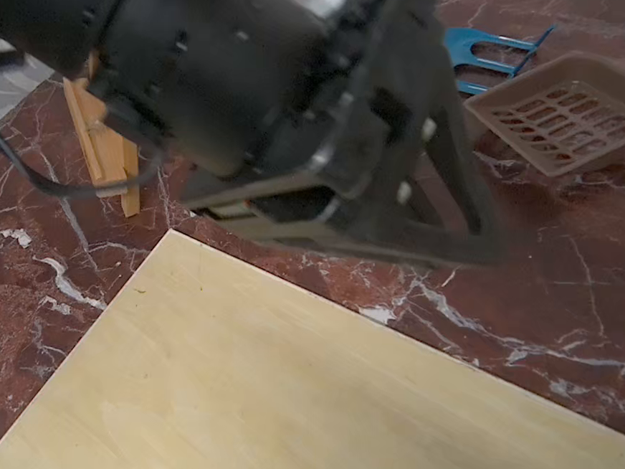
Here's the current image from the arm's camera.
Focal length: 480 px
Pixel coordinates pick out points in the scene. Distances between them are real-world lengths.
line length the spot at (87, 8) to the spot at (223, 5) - 3.6 cm
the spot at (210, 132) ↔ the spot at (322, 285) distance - 23.1 cm
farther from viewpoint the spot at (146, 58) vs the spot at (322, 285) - The spot at (322, 285)
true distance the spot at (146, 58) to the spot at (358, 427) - 23.3 cm
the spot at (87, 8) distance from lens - 11.3 cm
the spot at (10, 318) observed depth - 36.7 cm
